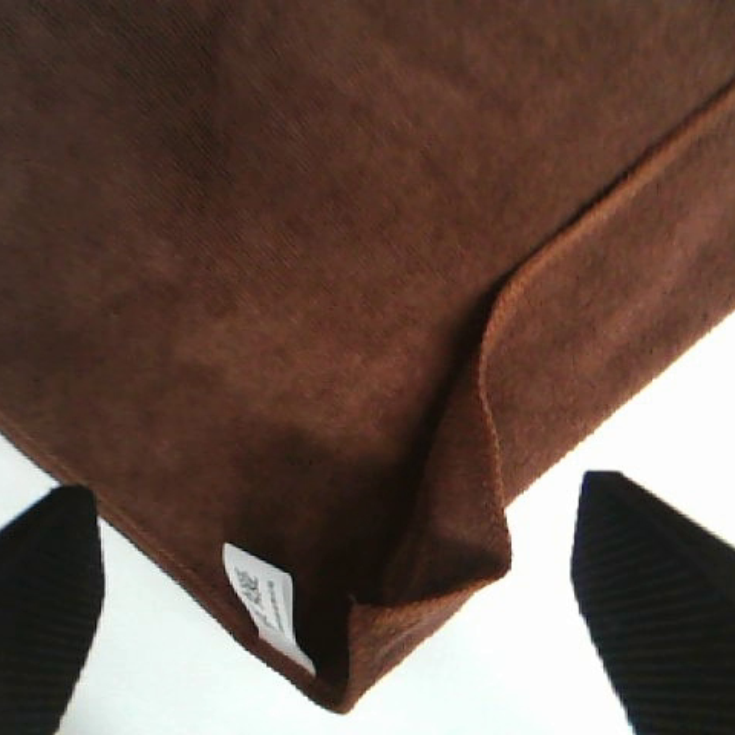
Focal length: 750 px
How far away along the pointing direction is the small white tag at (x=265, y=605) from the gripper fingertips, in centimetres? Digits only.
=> 6.5
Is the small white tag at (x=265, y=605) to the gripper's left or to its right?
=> left
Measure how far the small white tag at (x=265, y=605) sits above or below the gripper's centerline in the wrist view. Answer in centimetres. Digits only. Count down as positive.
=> 7.0
